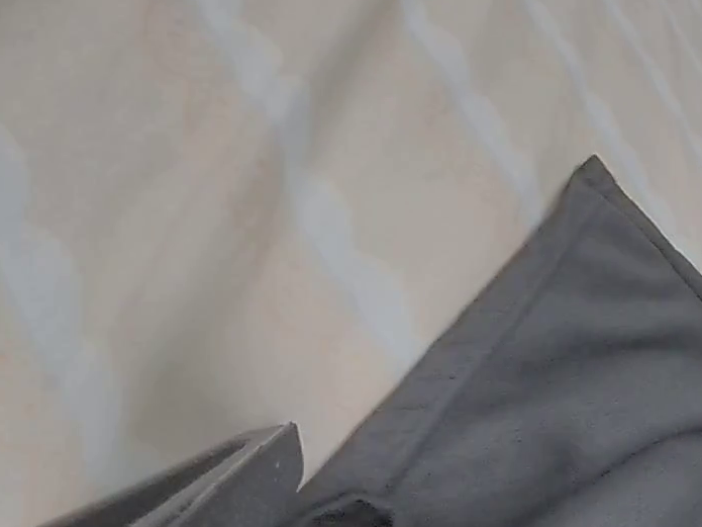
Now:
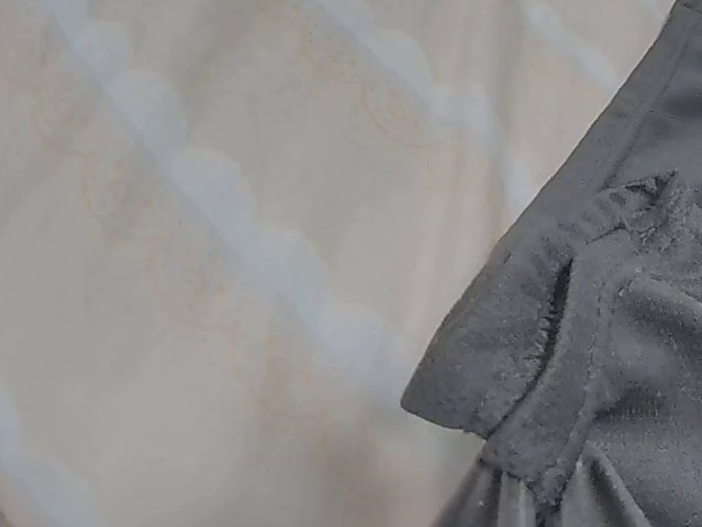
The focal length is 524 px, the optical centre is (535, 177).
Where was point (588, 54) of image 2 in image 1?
[378, 280]
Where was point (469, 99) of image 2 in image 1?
[129, 367]
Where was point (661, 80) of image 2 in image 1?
[479, 336]
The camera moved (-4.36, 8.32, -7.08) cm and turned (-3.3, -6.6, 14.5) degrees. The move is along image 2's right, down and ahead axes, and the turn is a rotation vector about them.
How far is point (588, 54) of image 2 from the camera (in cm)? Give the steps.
In image 1: (378, 280)
Lens distortion: small
Without the rotation = (378, 280) rotated by (3.3, 6.6, -14.5) degrees = (468, 274)
Shift in y = 274 − 54 = 220 px
Pixels from centre = 274 − 177 = 97 px
Depth = (focal length × move down − pixels from centre × move ahead) / shift = (524 × 8.32 − 97 × (-7.08)) / 220 = (4359.68 − (-686.76)) / 220 = 5046.44 / 220 = 22.9 cm
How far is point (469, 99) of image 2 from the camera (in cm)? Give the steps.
In image 1: (129, 367)
Lens distortion: too large to triangulate
Depth ≈ 17.8 cm
